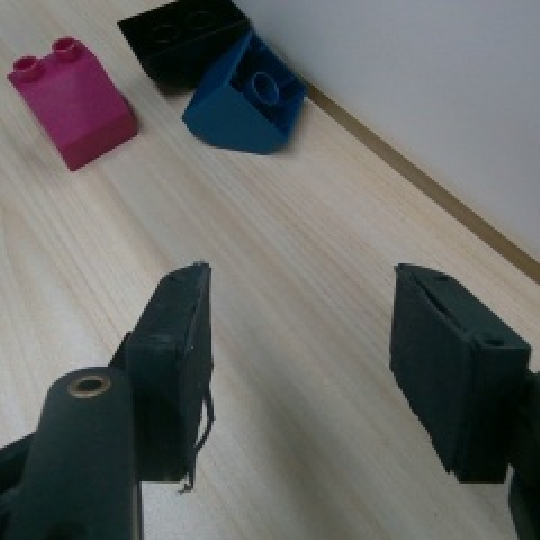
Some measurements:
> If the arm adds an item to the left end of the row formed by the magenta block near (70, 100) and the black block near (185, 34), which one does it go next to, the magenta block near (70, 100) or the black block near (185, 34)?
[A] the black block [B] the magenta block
[B]
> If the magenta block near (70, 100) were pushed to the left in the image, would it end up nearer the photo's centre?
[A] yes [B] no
[B]
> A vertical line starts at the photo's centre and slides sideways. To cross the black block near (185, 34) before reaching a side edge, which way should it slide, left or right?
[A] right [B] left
[B]
